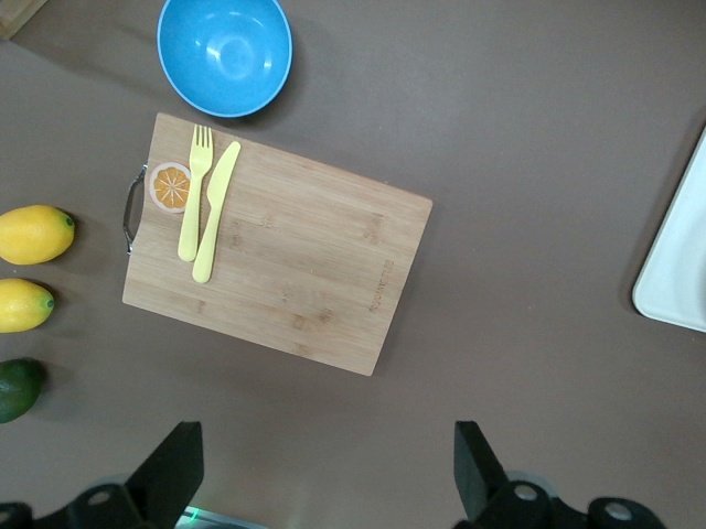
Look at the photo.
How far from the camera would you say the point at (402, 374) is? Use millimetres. About 567 mm from the camera.
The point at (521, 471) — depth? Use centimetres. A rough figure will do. It's about 60 cm away.
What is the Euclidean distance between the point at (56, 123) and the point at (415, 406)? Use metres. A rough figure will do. My estimate is 0.56 m.
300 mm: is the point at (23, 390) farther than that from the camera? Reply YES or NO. YES
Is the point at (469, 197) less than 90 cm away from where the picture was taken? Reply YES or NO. YES
